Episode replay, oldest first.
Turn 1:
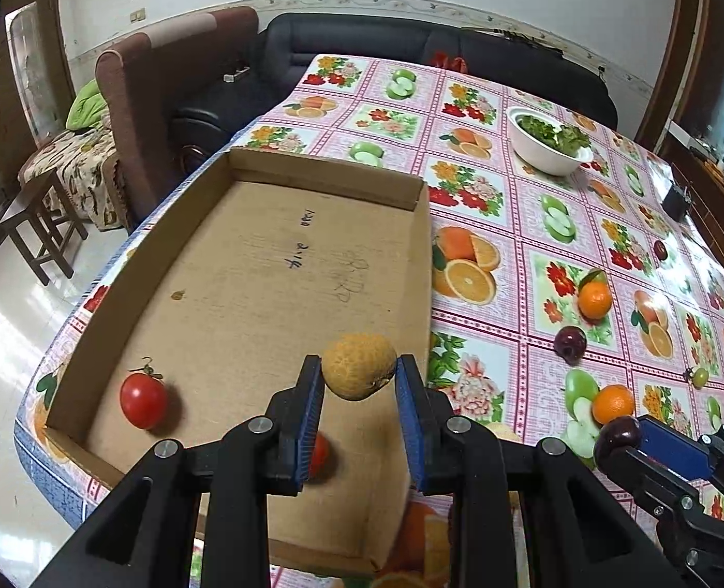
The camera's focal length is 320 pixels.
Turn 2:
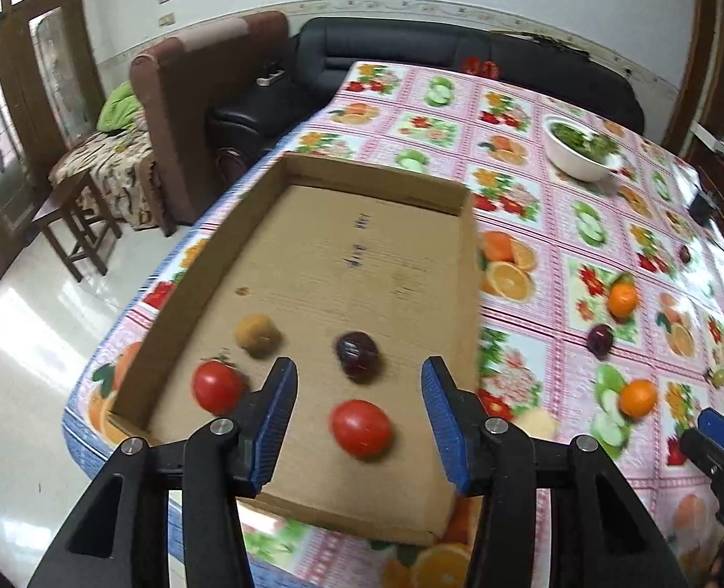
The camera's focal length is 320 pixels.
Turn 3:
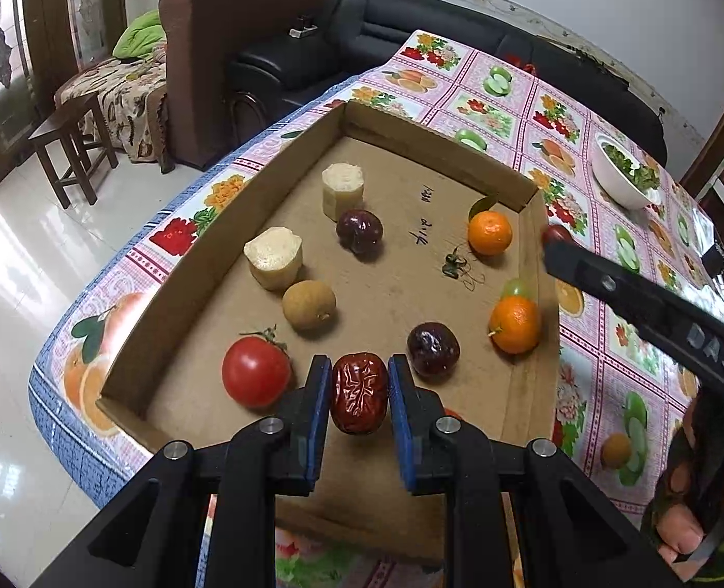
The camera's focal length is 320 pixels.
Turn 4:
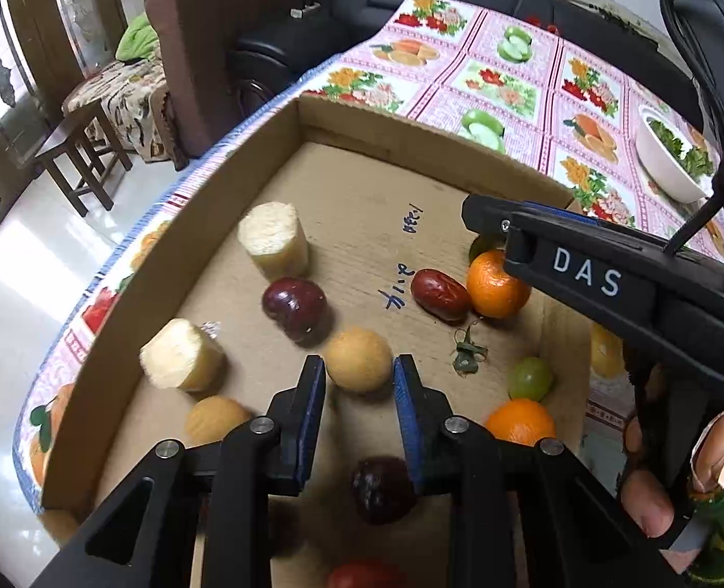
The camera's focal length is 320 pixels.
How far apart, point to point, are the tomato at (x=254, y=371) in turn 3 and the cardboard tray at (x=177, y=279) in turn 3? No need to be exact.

About 63 millimetres

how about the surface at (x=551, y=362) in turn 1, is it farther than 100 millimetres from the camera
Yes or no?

Yes

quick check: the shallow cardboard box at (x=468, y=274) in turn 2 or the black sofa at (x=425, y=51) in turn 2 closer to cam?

The shallow cardboard box

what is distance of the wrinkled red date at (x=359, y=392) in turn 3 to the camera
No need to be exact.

About 110 millimetres

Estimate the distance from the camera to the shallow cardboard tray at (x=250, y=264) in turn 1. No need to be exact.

About 239 millimetres

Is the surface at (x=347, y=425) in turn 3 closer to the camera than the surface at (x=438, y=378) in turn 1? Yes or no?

Yes

